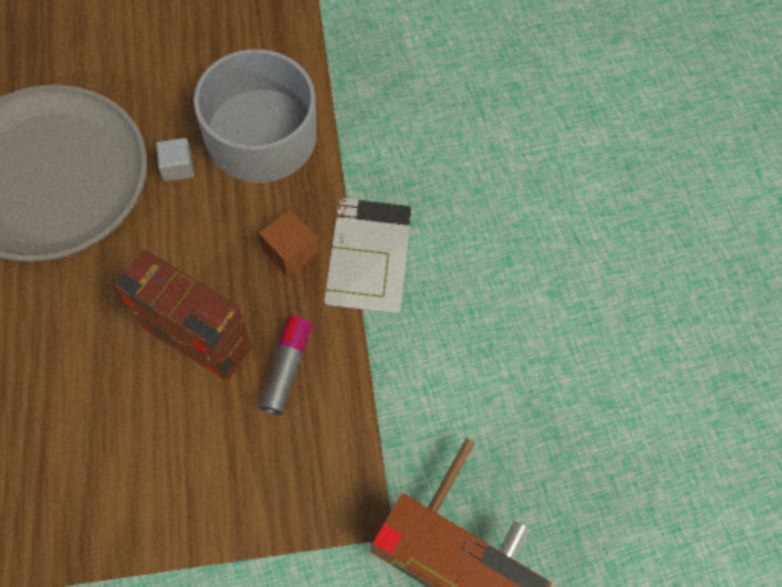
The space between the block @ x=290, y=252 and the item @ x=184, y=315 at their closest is 5.7 centimetres.
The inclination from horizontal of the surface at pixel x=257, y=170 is 89 deg.
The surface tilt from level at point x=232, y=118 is 0 deg.
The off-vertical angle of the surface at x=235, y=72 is 0 deg.
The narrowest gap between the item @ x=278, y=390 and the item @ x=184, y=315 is 1.8 centimetres.
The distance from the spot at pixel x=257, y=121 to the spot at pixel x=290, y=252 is 13.0 centimetres.
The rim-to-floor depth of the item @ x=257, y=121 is 4.4 centimetres.
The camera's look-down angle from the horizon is 67 deg.
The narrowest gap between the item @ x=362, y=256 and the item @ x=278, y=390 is 2.1 centimetres.
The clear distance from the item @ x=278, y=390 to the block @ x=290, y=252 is 3.4 centimetres.
